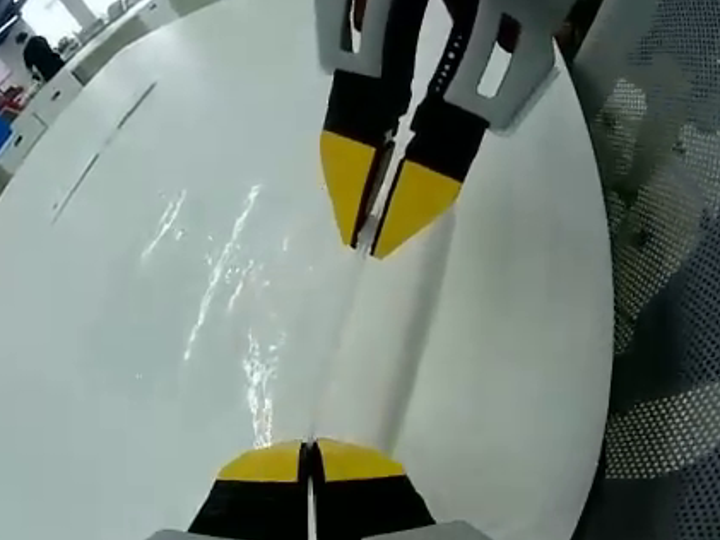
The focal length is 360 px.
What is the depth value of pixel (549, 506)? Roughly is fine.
12 cm.
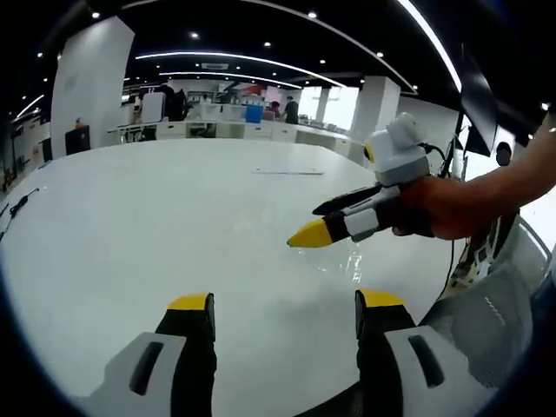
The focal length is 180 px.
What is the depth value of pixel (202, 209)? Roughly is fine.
36 cm.
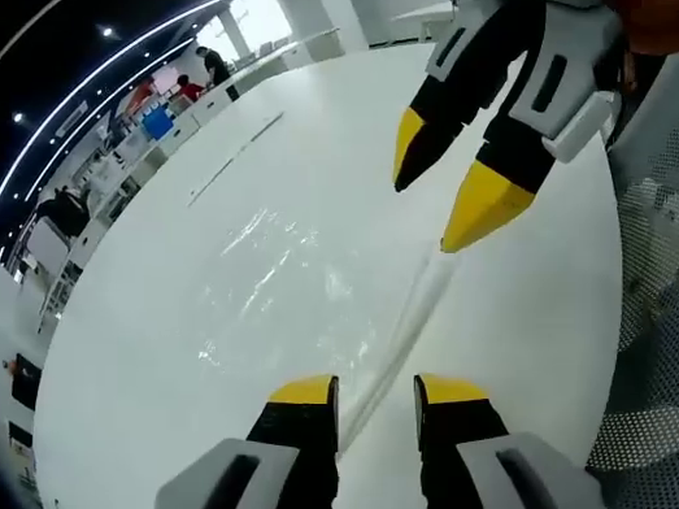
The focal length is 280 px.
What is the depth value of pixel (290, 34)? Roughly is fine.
363 cm.
